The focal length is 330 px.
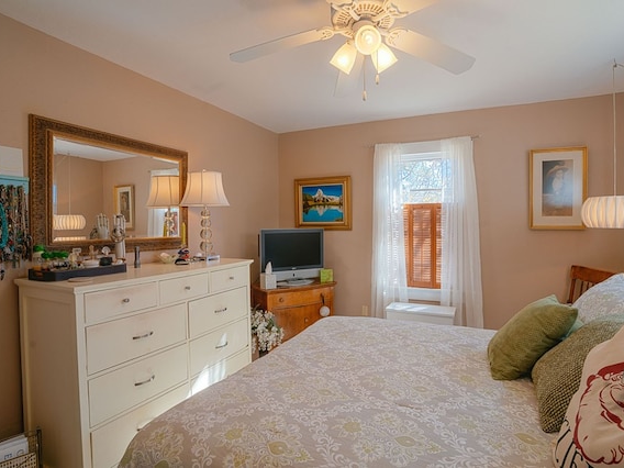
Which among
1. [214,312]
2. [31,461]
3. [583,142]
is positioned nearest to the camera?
[31,461]

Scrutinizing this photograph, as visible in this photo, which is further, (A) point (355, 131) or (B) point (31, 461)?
(A) point (355, 131)

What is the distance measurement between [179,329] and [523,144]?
3.37 m

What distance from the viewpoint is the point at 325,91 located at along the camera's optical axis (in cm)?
282

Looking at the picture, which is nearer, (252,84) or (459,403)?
(459,403)

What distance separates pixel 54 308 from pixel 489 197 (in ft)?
11.5

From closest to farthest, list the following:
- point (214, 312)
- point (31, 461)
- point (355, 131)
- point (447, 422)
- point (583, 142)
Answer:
point (447, 422), point (31, 461), point (214, 312), point (583, 142), point (355, 131)

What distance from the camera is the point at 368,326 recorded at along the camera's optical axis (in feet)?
6.66

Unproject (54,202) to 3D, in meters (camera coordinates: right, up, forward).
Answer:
(-1.54, 0.19, 2.02)

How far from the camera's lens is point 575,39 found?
76.8 inches

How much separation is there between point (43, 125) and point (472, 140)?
3437 millimetres

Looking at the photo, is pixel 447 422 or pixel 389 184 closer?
pixel 447 422

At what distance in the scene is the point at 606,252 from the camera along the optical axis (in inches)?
111

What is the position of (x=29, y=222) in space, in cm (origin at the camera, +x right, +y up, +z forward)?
(-159, 6, 191)

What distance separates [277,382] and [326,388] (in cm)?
20

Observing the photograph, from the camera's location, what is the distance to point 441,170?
132 inches

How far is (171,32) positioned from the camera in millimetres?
1964

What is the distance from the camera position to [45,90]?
1.97 metres

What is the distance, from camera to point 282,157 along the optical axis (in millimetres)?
4146

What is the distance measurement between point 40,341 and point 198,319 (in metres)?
0.81

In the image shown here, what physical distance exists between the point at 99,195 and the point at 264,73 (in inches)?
57.0

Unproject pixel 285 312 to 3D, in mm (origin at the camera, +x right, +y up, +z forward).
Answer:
(-264, -788, 3279)

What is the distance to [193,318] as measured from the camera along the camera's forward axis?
7.29 ft
